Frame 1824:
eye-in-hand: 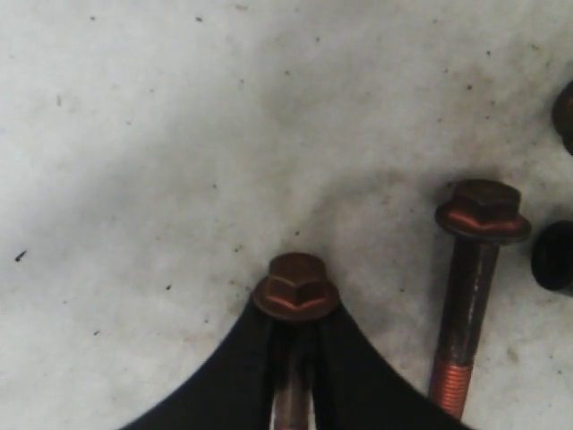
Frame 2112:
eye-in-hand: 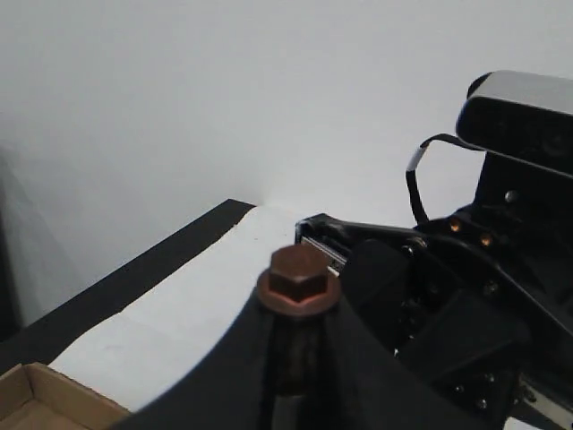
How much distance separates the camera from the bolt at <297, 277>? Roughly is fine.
96 mm
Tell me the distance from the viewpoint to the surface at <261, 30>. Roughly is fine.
651 mm
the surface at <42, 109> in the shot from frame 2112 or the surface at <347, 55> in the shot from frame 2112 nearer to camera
the surface at <347, 55> in the shot from frame 2112
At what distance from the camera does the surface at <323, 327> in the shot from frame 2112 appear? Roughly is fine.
97 mm
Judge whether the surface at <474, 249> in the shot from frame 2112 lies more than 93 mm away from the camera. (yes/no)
yes
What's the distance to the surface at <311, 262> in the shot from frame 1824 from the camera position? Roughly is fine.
104 mm
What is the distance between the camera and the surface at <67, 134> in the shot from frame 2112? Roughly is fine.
946 mm
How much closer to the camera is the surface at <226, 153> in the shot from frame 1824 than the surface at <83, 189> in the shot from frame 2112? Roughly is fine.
901 mm
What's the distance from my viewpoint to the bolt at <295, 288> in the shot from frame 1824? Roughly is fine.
100 mm
